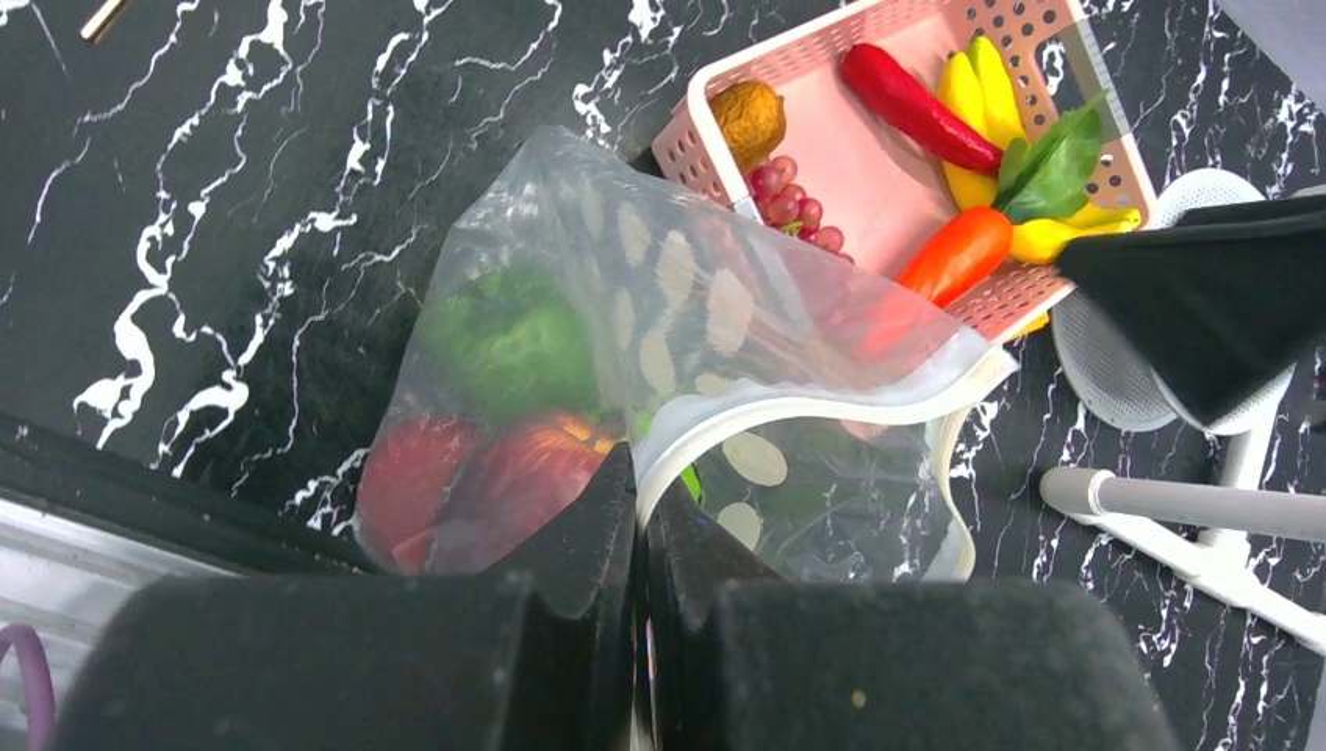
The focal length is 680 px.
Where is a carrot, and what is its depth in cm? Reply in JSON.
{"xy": [964, 251], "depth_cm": 43.6}
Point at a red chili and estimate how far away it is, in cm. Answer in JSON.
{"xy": [895, 94], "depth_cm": 43.3}
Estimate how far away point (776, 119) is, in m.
0.365
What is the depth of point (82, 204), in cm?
30.6
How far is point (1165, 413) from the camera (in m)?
0.563
